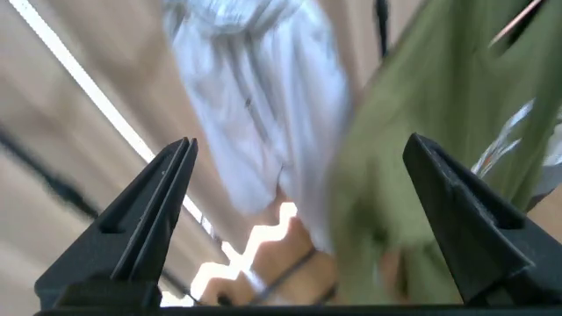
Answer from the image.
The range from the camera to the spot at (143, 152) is 71.4 cm.
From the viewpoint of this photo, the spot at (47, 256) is 69.2 cm away.
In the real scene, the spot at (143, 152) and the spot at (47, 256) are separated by 34.7 cm, point to point.
